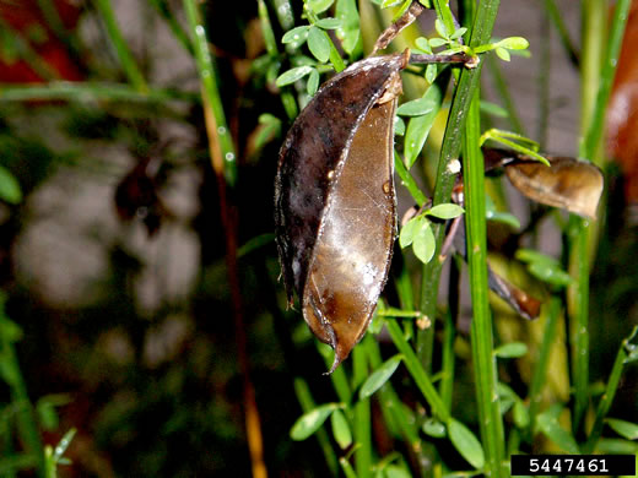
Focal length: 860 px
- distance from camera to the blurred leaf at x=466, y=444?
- 131 mm or so.
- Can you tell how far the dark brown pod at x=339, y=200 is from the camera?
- It's 101 mm away.
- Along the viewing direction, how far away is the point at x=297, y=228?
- I'd say 101 mm.
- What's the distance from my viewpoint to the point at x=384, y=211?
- About 100 mm from the camera.
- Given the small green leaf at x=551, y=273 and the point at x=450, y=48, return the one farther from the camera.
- Probably the small green leaf at x=551, y=273.
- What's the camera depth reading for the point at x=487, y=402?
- 127 mm, roughly.
